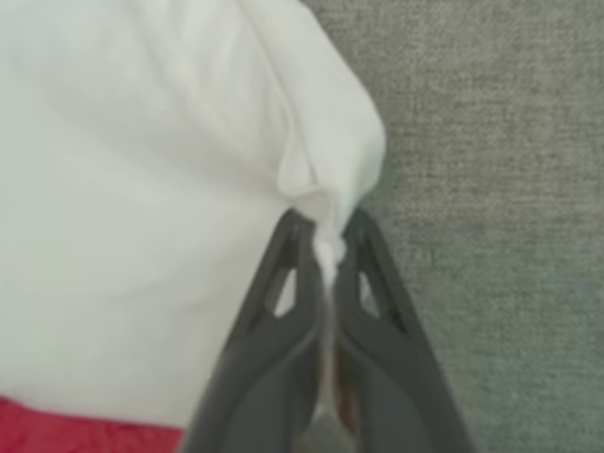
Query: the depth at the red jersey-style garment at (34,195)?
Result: Maybe 12.0 centimeters.
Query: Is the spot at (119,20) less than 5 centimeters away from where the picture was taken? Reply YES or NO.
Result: NO.
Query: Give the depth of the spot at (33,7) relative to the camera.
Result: It's about 12.4 centimeters away.
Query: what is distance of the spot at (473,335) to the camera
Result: Maybe 12.1 centimeters.
